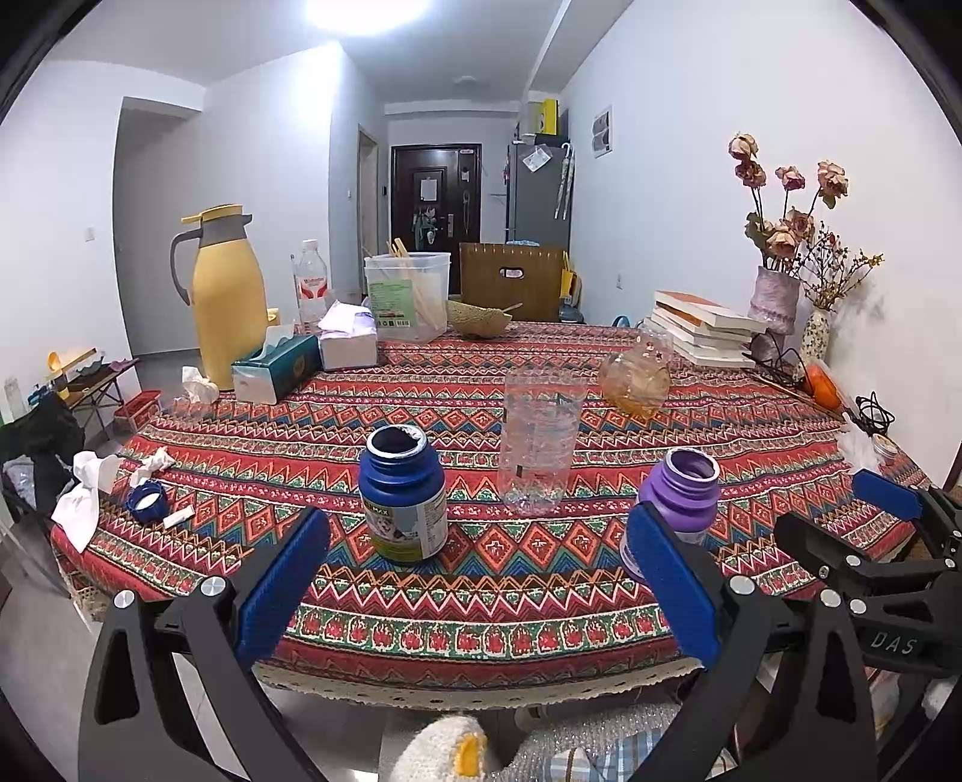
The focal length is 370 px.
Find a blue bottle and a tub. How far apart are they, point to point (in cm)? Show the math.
Blue bottle: at (401, 495), depth ≈ 23.1 cm
Tub: at (407, 295), depth ≈ 70.4 cm
Offset in the image plane ≈ 28.7 cm
Depth offset = 70.4 − 23.1 = 47.3 cm
Total distance = √(offset in the image plane² + depth offset²) = √(28.7² + 47.3²) = 55.3 cm
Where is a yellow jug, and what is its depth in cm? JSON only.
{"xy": [225, 295], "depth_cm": 47.1}
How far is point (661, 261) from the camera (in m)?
1.596
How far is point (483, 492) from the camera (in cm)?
35.1
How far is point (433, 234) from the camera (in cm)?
441.4
